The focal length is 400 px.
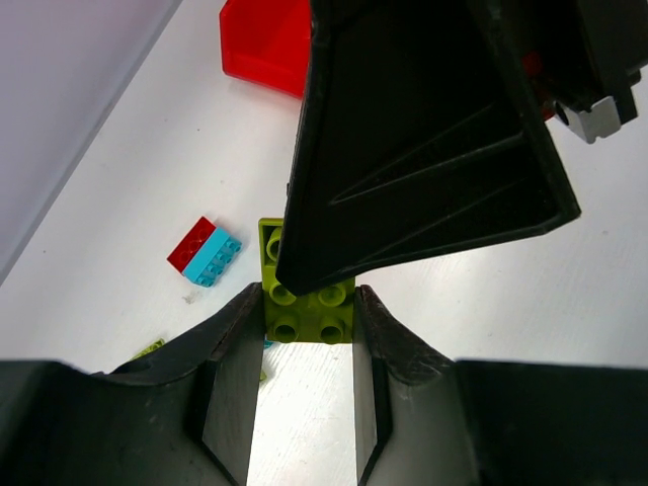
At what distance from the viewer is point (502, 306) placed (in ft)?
1.202

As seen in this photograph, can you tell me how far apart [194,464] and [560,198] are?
0.299 feet

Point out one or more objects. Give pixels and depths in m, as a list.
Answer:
- lime green brick (305, 317): 0.135 m

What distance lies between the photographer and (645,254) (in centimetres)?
34.9

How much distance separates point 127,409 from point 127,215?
499 millimetres

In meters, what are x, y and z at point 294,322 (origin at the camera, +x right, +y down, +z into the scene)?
(-0.009, 0.025, 0.134)

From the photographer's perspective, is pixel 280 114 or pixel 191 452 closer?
pixel 191 452

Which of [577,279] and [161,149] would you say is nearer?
[577,279]

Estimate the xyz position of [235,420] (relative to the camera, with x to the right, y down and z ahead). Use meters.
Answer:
(-0.021, 0.042, 0.097)

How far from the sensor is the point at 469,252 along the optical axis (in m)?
0.385

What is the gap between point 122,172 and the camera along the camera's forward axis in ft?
1.681

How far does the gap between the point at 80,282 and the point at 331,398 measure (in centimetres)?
33.9

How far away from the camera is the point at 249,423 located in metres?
0.117

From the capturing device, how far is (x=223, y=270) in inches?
17.39

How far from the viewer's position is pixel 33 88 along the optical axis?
48.5cm

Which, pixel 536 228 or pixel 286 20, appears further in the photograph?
pixel 286 20

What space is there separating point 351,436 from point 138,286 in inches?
11.53

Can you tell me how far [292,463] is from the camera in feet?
1.231
